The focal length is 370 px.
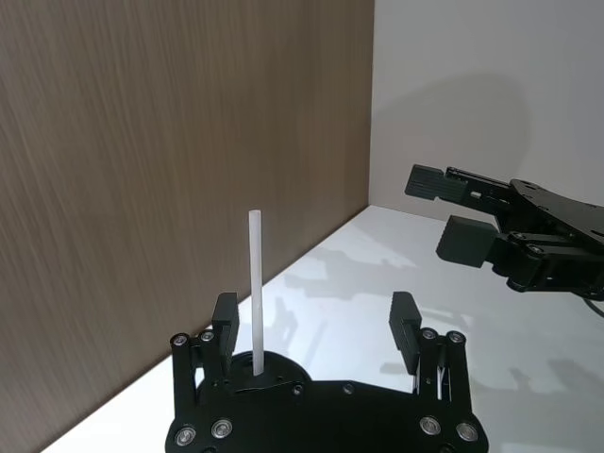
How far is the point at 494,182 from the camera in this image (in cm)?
22.7

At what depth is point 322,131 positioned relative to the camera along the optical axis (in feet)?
1.918

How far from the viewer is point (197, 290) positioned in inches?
17.59

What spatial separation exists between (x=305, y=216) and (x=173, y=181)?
26.7 centimetres

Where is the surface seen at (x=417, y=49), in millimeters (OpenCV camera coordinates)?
(193, -296, 611)

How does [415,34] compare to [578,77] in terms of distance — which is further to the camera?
[415,34]

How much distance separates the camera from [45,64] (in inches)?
10.41

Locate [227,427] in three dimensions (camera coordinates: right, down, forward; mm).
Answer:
(-22, 59, 109)

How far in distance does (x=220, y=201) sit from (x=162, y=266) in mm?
100

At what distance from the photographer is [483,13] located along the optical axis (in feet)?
1.762

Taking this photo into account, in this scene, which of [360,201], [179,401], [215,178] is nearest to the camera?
[179,401]

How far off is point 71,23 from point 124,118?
0.076m

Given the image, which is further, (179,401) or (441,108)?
(441,108)

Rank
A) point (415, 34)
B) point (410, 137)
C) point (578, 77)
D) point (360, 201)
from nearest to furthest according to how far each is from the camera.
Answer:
point (578, 77) → point (415, 34) → point (410, 137) → point (360, 201)

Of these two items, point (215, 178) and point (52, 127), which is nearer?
point (52, 127)

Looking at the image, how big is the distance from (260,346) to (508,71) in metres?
0.550

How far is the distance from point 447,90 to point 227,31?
15.47 inches

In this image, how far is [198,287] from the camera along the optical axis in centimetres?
44.7

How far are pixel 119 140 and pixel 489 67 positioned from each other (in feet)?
1.765

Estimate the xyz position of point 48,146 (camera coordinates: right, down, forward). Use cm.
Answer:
(-19.1, -6.2, 27.9)

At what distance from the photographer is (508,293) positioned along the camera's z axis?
51.8cm

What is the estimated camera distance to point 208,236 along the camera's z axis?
1.438 ft

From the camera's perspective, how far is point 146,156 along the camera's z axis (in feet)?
1.141
